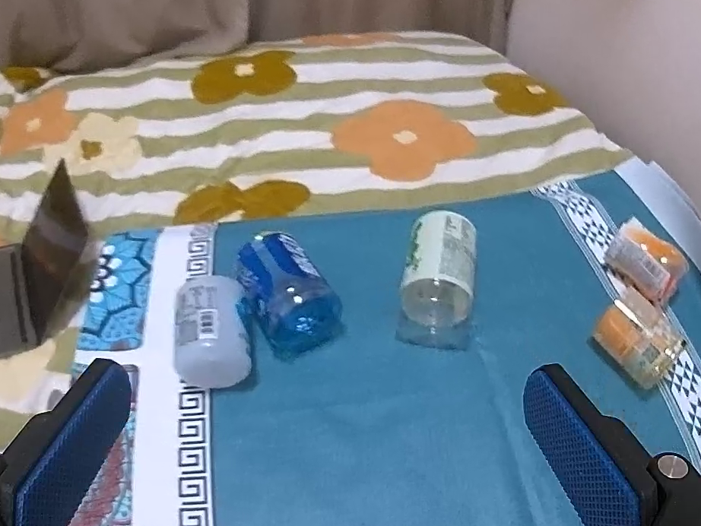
Turn the photo upside down with a half-turn. Is the white cup then to the left or right of the laptop? Left.
To blur out the laptop for privacy, which half of the image can stay sharp, right or left? Right.
If the white cup were perfectly sharp in this shot, would any blur on the laptop come from it being in front of the focus or behind the focus? Behind the focus.
